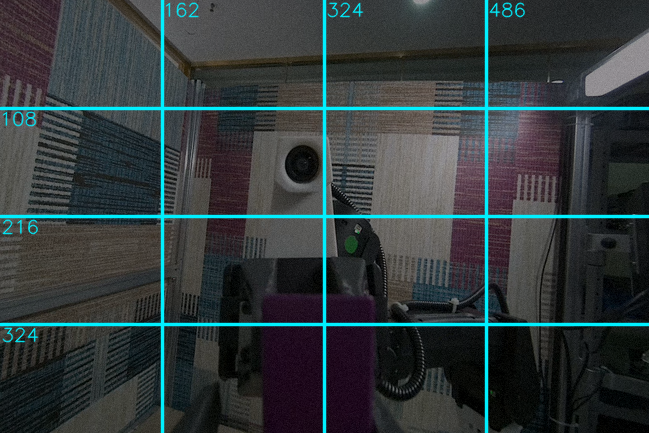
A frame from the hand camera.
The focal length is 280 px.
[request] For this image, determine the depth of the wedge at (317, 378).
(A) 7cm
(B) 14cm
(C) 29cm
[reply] A
